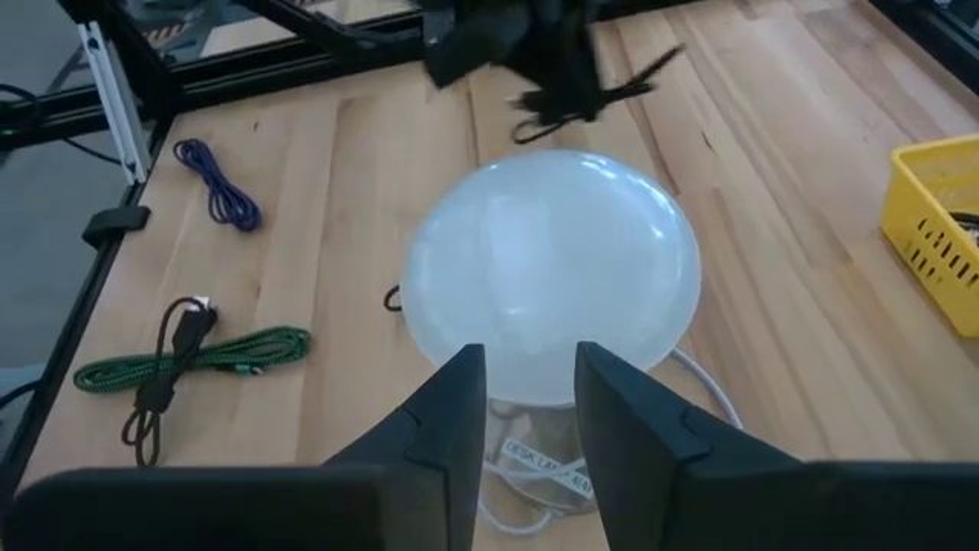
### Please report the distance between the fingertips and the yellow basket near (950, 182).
0.350 meters

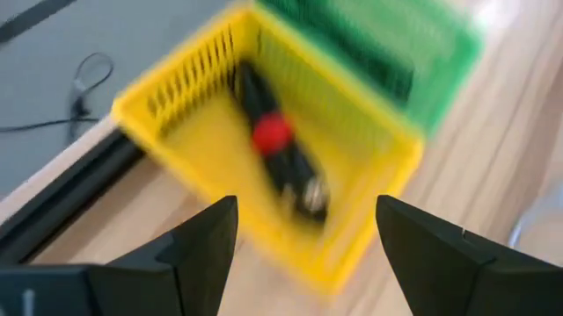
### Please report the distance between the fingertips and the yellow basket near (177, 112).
0.125 meters

